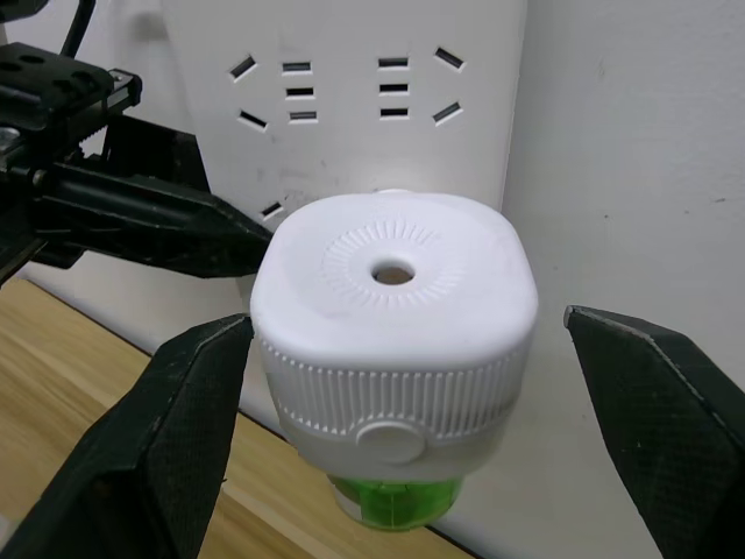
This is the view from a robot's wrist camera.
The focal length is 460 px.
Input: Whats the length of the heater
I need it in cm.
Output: ~9.1cm
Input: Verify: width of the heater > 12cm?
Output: no
